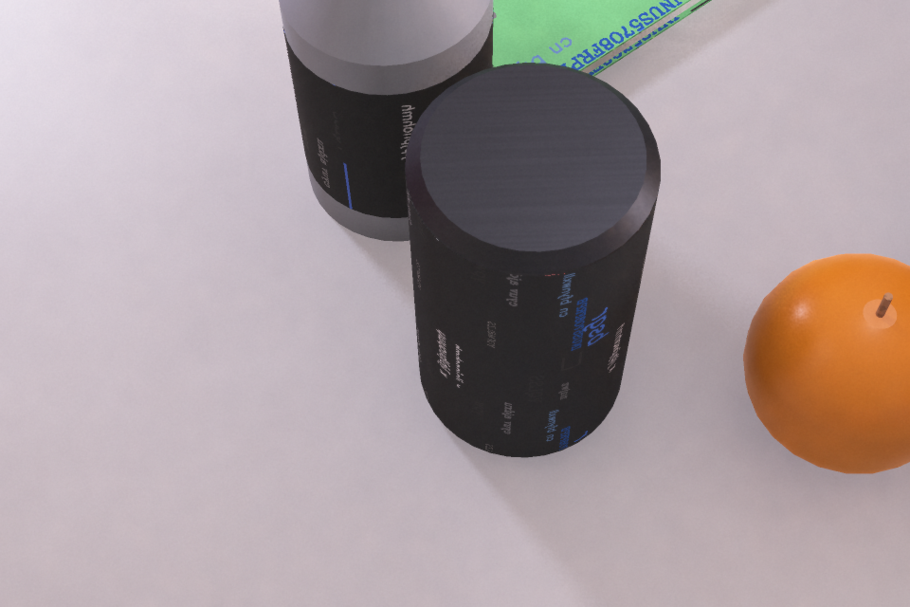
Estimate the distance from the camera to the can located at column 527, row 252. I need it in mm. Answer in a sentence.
Judging by eye, the can located at column 527, row 252 is 363 millimeters from the camera.

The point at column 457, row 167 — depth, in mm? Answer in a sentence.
The point at column 457, row 167 has a depth from the camera of 375 millimeters.

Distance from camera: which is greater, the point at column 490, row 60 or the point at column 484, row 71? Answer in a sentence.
Of the point at column 490, row 60 and the point at column 484, row 71, the one sitting further away is the point at column 490, row 60.

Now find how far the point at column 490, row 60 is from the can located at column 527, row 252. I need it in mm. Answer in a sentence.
The actual distance between the can located at column 527, row 252 and the point at column 490, row 60 is close to 118 millimeters.

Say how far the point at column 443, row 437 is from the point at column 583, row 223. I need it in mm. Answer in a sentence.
As the crow flies, the point at column 443, row 437 to the point at column 583, row 223 is 128 millimeters.

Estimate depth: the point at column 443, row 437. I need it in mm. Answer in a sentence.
Measured from the camera, the point at column 443, row 437 is 472 millimeters away.

